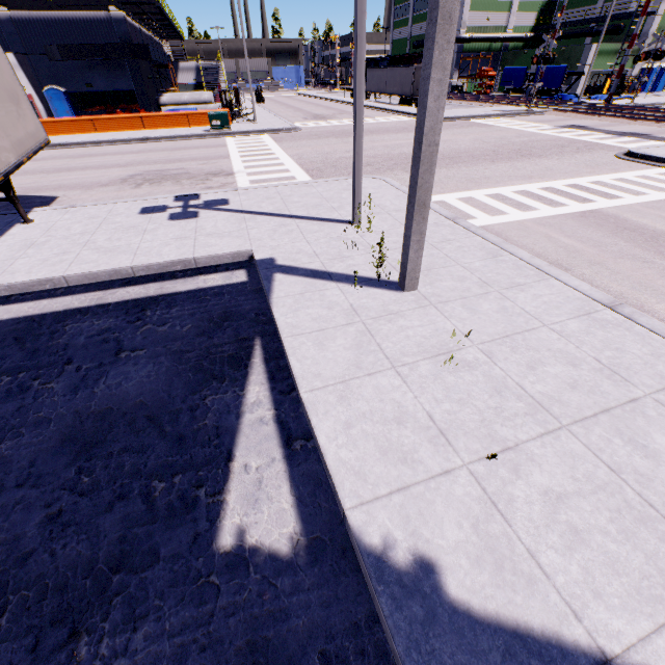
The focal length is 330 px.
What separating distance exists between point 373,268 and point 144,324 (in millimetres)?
4481

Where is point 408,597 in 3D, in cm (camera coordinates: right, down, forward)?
(56, 194, 243)

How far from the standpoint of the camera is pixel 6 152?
8531 millimetres

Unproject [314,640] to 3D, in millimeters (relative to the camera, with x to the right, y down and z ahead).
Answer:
(-162, 2751, 2969)

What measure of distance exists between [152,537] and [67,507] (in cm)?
115

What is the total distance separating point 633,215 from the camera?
910cm

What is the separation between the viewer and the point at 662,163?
1341 centimetres

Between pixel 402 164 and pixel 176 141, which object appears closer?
pixel 402 164

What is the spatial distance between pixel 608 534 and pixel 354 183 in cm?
747

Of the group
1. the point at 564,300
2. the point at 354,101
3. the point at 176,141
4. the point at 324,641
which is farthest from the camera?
the point at 176,141

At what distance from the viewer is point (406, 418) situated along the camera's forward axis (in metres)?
3.68

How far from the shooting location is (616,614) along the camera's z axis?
7.62ft

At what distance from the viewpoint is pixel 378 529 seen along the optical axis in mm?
2797

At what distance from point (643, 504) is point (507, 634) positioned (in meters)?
1.74

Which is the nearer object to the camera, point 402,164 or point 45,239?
point 45,239

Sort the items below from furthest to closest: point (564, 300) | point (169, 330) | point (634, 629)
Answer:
point (169, 330) → point (564, 300) → point (634, 629)

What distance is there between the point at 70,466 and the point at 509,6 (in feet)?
238

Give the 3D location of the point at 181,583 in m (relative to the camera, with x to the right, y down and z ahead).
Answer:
(-1.50, 2.48, 3.29)

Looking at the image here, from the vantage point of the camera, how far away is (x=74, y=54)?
2666 centimetres

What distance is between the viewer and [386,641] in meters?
2.96

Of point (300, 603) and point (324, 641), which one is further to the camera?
point (300, 603)

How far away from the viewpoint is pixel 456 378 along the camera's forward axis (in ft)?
13.5

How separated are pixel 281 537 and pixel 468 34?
66570 mm
